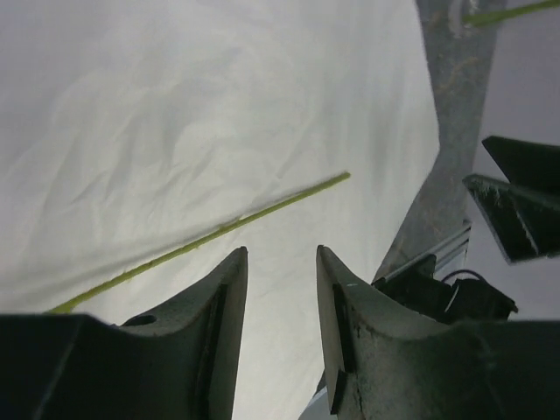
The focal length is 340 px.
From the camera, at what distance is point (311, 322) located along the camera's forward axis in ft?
1.344

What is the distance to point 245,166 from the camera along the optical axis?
0.286 metres

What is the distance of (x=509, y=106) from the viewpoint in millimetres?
667

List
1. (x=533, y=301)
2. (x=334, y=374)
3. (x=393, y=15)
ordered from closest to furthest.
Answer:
(x=334, y=374)
(x=393, y=15)
(x=533, y=301)

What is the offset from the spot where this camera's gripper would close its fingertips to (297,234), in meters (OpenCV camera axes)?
(0.014, 0.005, 0.206)

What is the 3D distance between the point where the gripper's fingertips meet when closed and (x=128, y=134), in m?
0.135

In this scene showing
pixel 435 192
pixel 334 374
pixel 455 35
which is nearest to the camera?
pixel 334 374

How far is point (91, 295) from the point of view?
22.1 cm

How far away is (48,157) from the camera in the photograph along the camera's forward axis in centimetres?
18.8

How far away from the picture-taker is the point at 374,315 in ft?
0.251

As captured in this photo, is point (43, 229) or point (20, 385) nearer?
point (20, 385)

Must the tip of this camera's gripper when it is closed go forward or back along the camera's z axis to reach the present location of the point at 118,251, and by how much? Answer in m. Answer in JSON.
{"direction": "forward", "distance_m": 0.078}

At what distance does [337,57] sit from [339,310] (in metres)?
0.309

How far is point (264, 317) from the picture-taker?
0.348 meters

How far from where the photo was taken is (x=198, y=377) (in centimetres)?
6.1

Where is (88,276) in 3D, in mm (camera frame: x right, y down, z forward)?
(-126, 42, 218)

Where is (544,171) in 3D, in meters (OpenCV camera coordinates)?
(0.252, -0.039, 0.329)

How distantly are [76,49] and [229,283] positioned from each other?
0.562 ft

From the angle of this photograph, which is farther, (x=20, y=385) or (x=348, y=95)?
(x=348, y=95)

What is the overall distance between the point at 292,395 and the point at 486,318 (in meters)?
0.289

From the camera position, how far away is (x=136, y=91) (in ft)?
0.696

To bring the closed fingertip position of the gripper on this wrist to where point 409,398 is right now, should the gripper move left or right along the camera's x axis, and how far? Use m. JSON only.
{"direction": "right", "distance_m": 0.018}

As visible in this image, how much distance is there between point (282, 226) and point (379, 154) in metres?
0.178

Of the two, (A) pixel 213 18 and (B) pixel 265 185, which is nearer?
(A) pixel 213 18

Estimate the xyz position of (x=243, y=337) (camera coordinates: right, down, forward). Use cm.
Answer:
(-4.0, 12.3, 33.3)

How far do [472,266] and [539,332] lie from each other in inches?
35.42

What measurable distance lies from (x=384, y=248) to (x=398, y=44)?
0.272m
